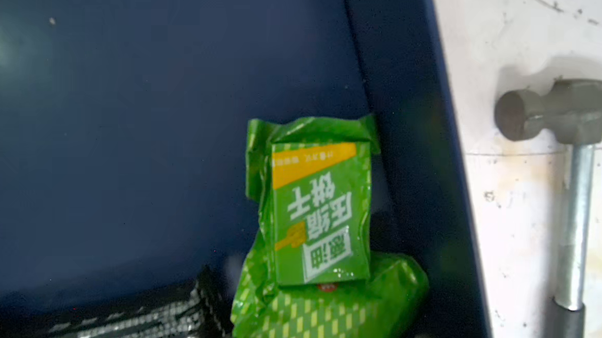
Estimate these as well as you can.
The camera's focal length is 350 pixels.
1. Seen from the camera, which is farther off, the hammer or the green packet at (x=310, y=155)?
The hammer.
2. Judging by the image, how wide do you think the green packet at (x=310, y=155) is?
3.4 cm.
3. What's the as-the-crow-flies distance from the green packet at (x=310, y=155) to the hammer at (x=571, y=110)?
9.7 cm.
